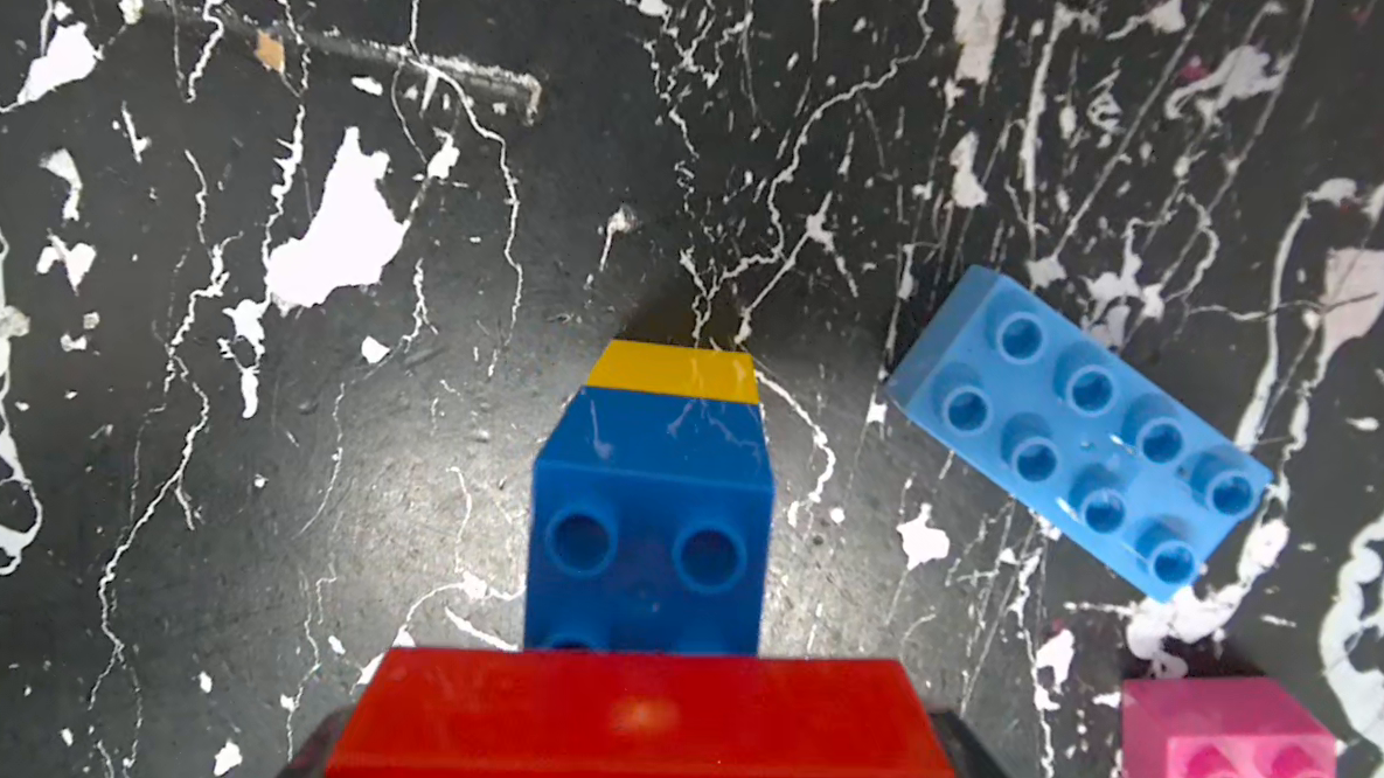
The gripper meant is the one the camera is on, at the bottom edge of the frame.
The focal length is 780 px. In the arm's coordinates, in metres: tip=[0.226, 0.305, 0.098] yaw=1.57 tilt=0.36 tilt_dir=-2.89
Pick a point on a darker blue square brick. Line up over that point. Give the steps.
Darker blue square brick: at (647, 513)
Spot straight below the gripper: (658, 747)
Offset right in the picture: about -0.003 m
Offset up in the picture: about 0.023 m
Picture right, in the arm's axes = (cos(yaw), sin(yaw)) = (cos(1.57), sin(1.57)) = (0.001, 1.000)
Picture up, in the arm's axes = (-sin(yaw), cos(yaw)) = (-1.000, 0.001)
Move = offset right * picture right + offset up * picture up = -0.003 * (0.001, 1.000) + 0.023 * (-1.000, 0.001) = (-0.023, -0.003) m
Goal = tip + move = (0.226, 0.305) + (-0.023, -0.003) = (0.203, 0.302) m
Length of the move = sqrt((-0.023)^2 + (-0.003)^2) = 0.023 m
Already lined up (within 0.02 m)? 0.023 >= 0.02, so no
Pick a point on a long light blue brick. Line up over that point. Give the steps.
Long light blue brick: at (1079, 442)
Spot straight below the gripper: (658, 747)
Offset right in the picture: about 0.076 m
Offset up in the picture: about 0.018 m
Picture right, in the arm's axes = (cos(yaw), sin(yaw)) = (cos(1.57), sin(1.57)) = (0.001, 1.000)
Picture up, in the arm's axes = (-sin(yaw), cos(yaw)) = (-1.000, 0.001)
Move = offset right * picture right + offset up * picture up = 0.076 * (0.001, 1.000) + 0.018 * (-1.000, 0.001) = (-0.018, 0.076) m
Goal = tip + move = (0.226, 0.305) + (-0.018, 0.076) = (0.208, 0.381) m
Length of the move = sqrt((-0.018)^2 + 0.076^2) = 0.078 m
Already lined up (within 0.02 m)? 0.078 >= 0.02, so no
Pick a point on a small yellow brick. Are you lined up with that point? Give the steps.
Small yellow brick: at (670, 368)
Spot straight below the gripper: (658, 747)
Offset right in the picture: about -0.004 m
Offset up in the picture: about 0.031 m
Picture right, in the arm's axes = (cos(yaw), sin(yaw)) = (cos(1.57), sin(1.57)) = (0.001, 1.000)
Picture up, in the arm's axes = (-sin(yaw), cos(yaw)) = (-1.000, 0.001)
Move = offset right * picture right + offset up * picture up = -0.004 * (0.001, 1.000) + 0.031 * (-1.000, 0.001) = (-0.031, -0.004) m
Goal = tip + move = (0.226, 0.305) + (-0.031, -0.004) = (0.195, 0.301) m
Length of the move = sqrt((-0.031)^2 + (-0.004)^2) = 0.031 m
Lined up (within 0.02 m)? 0.031 >= 0.02, so no
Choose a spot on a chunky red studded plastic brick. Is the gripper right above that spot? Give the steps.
Chunky red studded plastic brick: at (641, 734)
Spot straight below the gripper: (658, 747)
Offset right in the picture: about 0.000 m
Offset up in the picture: about 0.009 m
Picture right, in the arm's axes = (cos(yaw), sin(yaw)) = (cos(1.57), sin(1.57)) = (0.001, 1.000)
Picture up, in the arm's axes = (-sin(yaw), cos(yaw)) = (-1.000, 0.001)
Move = offset right * picture right + offset up * picture up = 0.000 * (0.001, 1.000) + 0.009 * (-1.000, 0.001) = (-0.009, 0.000) m
Goal = tip + move = (0.226, 0.305) + (-0.009, 0.000) = (0.217, 0.305) m
Length of the move = sqrt((-0.009)^2 + 0.000^2) = 0.009 m
Lined up (within 0.02 m)? 0.009 < 0.02, so yes
